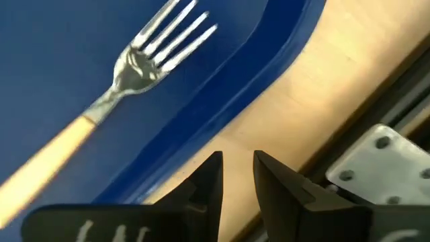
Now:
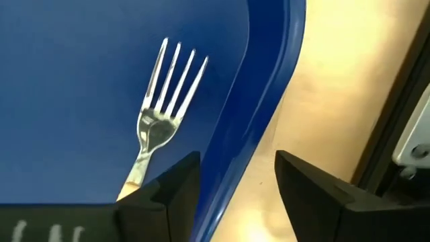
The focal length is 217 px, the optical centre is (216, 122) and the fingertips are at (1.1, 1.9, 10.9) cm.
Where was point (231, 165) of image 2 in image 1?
[191, 140]
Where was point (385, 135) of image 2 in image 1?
[327, 154]
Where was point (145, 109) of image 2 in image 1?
[135, 47]
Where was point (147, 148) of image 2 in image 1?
[119, 88]
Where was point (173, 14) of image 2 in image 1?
out of view
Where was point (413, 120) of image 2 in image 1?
[352, 149]
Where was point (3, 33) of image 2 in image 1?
out of view
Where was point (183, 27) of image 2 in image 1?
out of view
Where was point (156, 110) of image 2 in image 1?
[145, 53]
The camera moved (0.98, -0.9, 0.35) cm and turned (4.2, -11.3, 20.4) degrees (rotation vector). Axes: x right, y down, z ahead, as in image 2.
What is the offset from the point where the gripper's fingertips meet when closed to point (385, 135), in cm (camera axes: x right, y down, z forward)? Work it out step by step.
Same point in image 1: (327, 154)
Lens distortion: small, but there's too little parallax to triangulate reliably
Estimated depth ≈ 13.9 cm
Right of the camera ≈ 11.0 cm
Down from the camera ≈ 0.9 cm
Offset = (right, down, depth) - fingertips = (11.0, 0.9, 13.9) - (1.1, 1.9, 10.9) = (9.9, -1.0, 3.0) cm
Between the fingers? no
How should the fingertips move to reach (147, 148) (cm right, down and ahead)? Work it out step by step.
Same point in image 1: (119, 88)
Lens distortion: small
Without the rotation = (119, 88) rotated by (-4.2, 11.3, -20.4) degrees = (164, 132)
Disparity in x = 164 - 147 = 17 px
Pixels from centre = 164 - 216 = -52 px
Depth = (focal length · move right - pixels from centre · move ahead) / disparity = (217 · 0.98 - (-52) · 0.35) / 17 = (212.66 - (-18.2)) / 17 = 230.86 / 17 = 13.6 cm
Right of the camera = (x - centre x) · depth / focal length = (147 - 216) · 13.6 / 217 = -4.3 cm
Down from the camera = (y - centre y) · depth / focal length = (148 - 122) · 13.6 / 217 = 1.6 cm
Offset = (right, down, depth) - fingertips = (-4.3, 1.6, 13.6) - (1.1, 1.9, 10.9) = (-5.4, -0.3, 2.7) cm
Between the fingers? no
